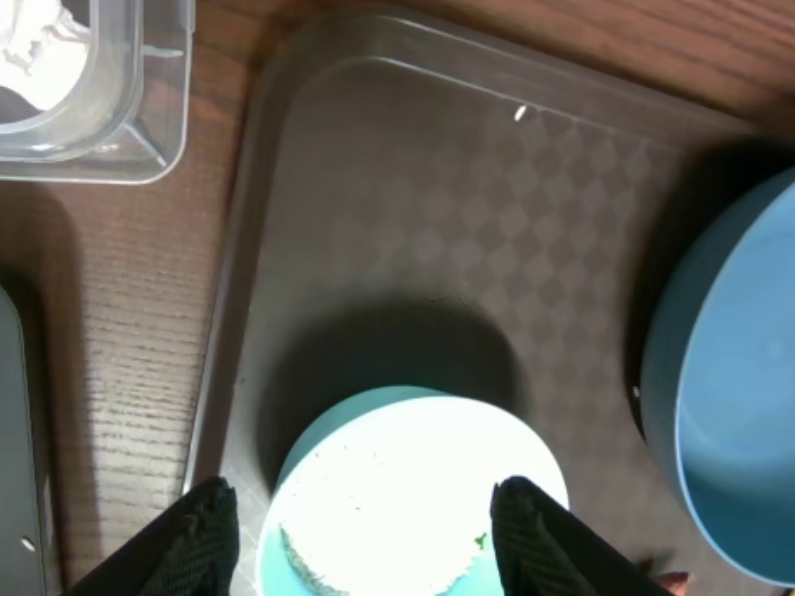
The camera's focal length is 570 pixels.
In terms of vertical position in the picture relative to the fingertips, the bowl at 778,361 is further up.
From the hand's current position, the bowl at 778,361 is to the right.
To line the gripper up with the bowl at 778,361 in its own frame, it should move 21.7 cm right and 8.0 cm down.
